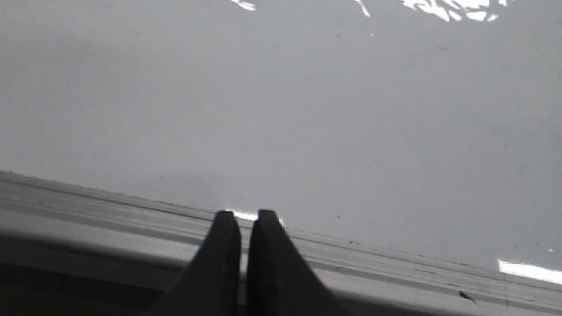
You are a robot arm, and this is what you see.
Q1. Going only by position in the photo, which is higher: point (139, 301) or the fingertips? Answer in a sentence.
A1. In the photo, the fingertips appear higher than point (139, 301).

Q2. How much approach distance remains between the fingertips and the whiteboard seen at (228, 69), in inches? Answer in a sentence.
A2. Counting only the direction the gripper points, the whiteboard seen at (228, 69) is ahead of the jaw tips by 3.0 in.

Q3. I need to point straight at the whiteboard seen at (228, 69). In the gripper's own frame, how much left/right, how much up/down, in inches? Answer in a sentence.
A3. In the tool frame, pointing the fingers straight at the whiteboard seen at (228, 69) calls for a shift of 0.2 in to the left and 0.9 in up.

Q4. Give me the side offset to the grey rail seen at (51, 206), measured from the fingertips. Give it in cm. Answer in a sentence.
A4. In the left-right direction, the grey rail seen at (51, 206) is displaced from the claw by 6.5 cm to the left.

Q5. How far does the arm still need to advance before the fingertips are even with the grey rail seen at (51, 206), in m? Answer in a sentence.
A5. Along where the gripper points, the separation between its tips and the grey rail seen at (51, 206) is 0.046 m.

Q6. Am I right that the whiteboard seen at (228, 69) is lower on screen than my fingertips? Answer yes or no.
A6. No.

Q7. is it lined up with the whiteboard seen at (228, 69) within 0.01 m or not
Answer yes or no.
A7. no

